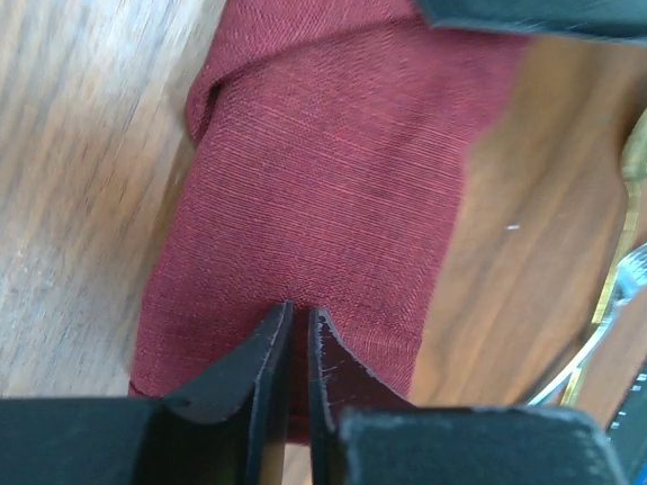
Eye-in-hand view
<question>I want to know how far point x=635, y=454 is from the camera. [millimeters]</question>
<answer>288 mm</answer>
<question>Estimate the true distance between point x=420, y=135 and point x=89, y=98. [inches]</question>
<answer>4.0 in</answer>
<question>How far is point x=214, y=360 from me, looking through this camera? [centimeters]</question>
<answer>14.2 cm</answer>
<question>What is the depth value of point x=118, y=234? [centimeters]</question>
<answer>13.4 cm</answer>
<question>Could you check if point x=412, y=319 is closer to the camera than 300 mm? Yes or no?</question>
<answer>yes</answer>
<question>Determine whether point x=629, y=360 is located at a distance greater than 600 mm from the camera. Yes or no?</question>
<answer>no</answer>
